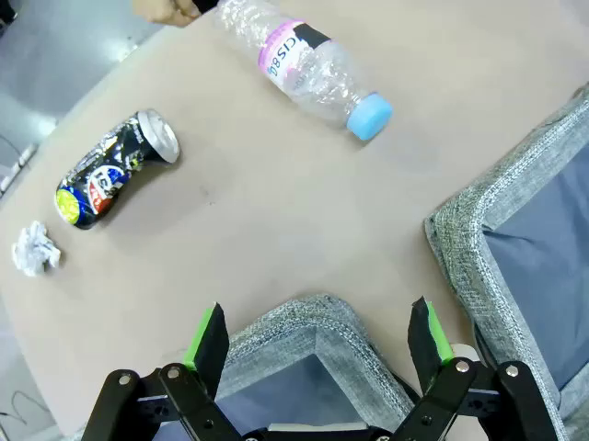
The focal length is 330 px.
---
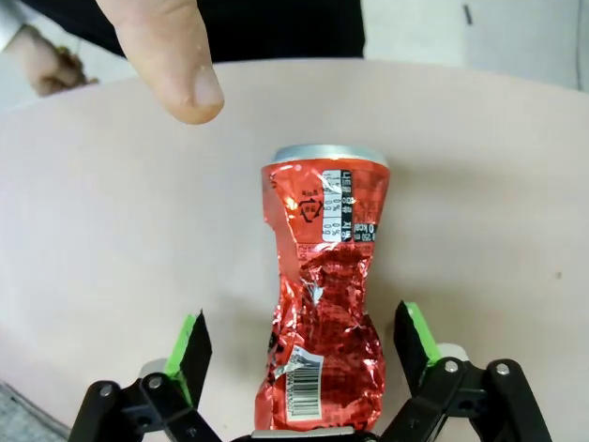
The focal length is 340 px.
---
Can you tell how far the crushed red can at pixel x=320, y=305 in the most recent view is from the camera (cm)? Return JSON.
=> {"estimate_cm": 11.3}
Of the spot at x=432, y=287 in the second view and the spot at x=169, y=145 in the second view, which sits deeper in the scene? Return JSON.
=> {"estimate": "spot at x=169, y=145 in the second view"}
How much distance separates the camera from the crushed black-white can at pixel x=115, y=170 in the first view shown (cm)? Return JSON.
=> {"estimate_cm": 22.9}
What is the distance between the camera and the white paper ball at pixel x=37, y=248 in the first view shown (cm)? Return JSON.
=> {"estimate_cm": 26.1}
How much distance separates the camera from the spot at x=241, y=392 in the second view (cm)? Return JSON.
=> {"estimate_cm": 16.5}
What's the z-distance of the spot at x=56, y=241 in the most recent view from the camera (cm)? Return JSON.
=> {"estimate_cm": 20.4}
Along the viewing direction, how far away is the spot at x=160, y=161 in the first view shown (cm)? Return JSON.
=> {"estimate_cm": 24.2}
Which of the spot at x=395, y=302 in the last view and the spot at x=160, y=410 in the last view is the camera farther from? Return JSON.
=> {"estimate": "spot at x=395, y=302 in the last view"}
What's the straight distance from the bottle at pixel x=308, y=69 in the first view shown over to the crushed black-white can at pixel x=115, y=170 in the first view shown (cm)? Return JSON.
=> {"estimate_cm": 16.2}
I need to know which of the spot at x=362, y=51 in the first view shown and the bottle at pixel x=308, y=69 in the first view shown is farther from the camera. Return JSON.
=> {"estimate": "spot at x=362, y=51 in the first view shown"}
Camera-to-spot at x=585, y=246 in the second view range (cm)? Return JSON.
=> {"estimate_cm": 12.2}
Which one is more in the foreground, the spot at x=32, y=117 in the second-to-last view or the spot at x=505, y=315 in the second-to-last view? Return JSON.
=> {"estimate": "spot at x=505, y=315 in the second-to-last view"}
